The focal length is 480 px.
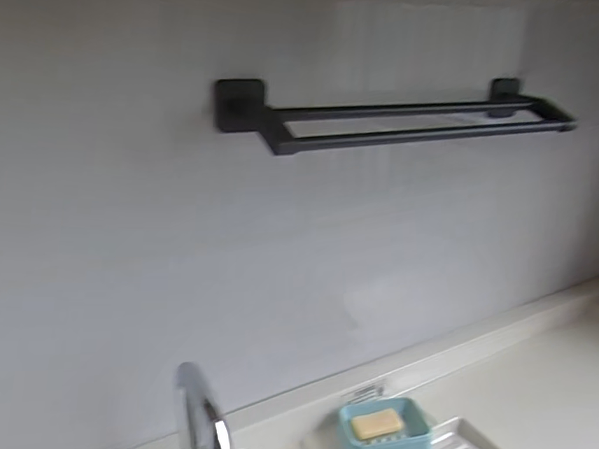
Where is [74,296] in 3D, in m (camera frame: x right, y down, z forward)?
(-0.315, 0.102, 0.670)

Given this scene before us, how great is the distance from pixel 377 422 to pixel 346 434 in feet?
0.171

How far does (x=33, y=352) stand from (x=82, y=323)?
74mm

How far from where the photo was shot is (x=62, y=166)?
25.46 inches

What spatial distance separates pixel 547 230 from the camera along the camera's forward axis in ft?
3.396

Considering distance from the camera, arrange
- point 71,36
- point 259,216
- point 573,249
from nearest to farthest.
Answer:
1. point 71,36
2. point 259,216
3. point 573,249

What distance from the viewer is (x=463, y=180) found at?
111.4cm

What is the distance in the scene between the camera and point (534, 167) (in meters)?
0.978

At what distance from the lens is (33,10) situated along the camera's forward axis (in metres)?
0.585

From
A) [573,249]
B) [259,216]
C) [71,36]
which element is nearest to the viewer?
[71,36]

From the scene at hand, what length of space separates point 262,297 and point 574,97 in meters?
0.741

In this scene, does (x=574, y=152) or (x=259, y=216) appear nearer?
(x=259, y=216)

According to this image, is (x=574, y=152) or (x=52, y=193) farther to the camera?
(x=574, y=152)

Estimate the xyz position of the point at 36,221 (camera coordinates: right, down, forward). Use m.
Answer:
(-0.347, -0.004, 0.630)

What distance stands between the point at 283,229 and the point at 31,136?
44.6cm

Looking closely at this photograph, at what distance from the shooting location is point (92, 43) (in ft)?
2.122

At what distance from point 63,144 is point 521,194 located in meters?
0.879

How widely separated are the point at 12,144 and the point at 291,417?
1.820 ft

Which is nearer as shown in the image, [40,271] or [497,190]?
[40,271]

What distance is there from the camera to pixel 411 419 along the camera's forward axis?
0.719 m

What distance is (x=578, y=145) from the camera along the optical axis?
964 millimetres

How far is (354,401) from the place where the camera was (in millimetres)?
756

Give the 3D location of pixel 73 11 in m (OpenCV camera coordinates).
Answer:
(-0.289, -0.273, 0.612)
